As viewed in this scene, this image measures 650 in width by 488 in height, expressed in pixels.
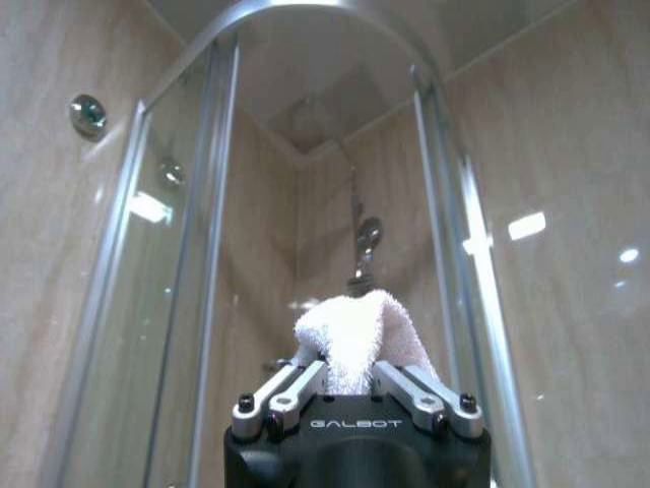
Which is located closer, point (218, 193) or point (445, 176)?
point (218, 193)

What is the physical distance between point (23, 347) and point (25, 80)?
531 mm

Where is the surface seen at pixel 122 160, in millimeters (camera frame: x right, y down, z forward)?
(-655, -208, 1042)

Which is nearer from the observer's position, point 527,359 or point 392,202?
point 527,359

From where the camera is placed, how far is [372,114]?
61.79 inches

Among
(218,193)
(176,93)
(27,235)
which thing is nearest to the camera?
(218,193)

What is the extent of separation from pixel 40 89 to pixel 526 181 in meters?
1.495

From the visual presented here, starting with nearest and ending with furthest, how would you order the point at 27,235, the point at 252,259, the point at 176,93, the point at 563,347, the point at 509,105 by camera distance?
1. the point at 27,235
2. the point at 563,347
3. the point at 176,93
4. the point at 509,105
5. the point at 252,259

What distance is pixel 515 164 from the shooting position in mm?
1174

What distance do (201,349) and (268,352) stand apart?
813mm

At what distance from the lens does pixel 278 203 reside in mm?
1681

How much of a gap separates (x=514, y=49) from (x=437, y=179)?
0.774m

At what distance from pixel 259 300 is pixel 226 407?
1.195ft

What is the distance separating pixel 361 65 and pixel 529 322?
3.088ft

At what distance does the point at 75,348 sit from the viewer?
0.844 meters

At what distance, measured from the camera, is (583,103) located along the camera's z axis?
3.606 ft

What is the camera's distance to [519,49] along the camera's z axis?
1295 millimetres

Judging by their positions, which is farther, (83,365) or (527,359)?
(527,359)

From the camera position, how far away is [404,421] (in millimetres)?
130

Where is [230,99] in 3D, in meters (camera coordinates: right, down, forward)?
(-0.251, -0.281, 0.834)

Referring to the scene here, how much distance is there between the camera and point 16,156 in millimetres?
838

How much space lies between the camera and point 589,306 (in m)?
0.931

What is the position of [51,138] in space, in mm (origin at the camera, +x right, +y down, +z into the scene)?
(-764, -224, 904)
